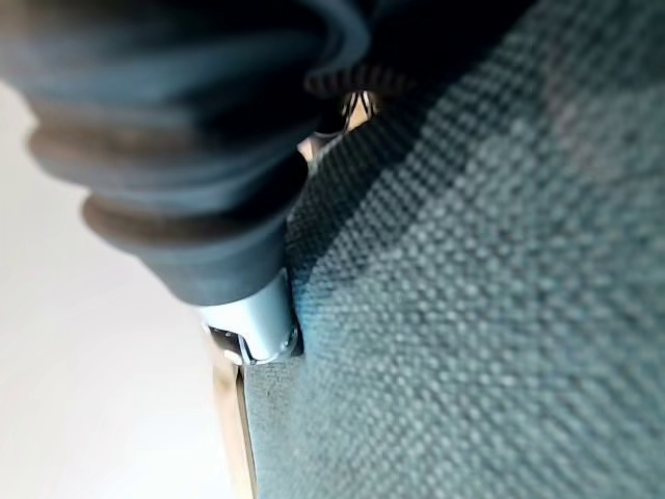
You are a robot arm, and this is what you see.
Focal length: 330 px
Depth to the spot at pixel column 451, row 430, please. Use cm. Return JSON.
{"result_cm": 6}
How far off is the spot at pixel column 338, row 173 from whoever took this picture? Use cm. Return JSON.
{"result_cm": 7}
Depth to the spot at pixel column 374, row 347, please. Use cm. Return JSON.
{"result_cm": 8}
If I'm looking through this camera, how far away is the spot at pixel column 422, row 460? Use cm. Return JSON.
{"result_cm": 7}
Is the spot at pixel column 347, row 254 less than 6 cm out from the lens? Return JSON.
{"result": false}
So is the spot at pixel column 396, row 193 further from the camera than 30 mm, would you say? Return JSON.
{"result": true}
